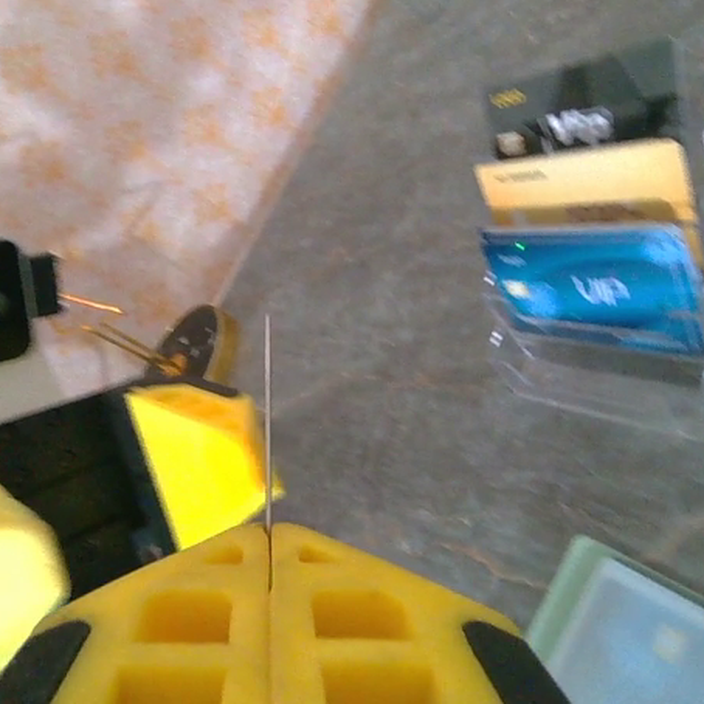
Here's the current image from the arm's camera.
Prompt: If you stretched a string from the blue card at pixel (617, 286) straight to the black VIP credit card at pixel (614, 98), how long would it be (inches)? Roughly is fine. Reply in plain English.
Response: The black VIP credit card at pixel (614, 98) lies at a distance from the blue card at pixel (617, 286) of about 3 inches.

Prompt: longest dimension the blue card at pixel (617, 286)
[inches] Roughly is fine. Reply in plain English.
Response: Physically, the blue card at pixel (617, 286) is about 3 inches in length.

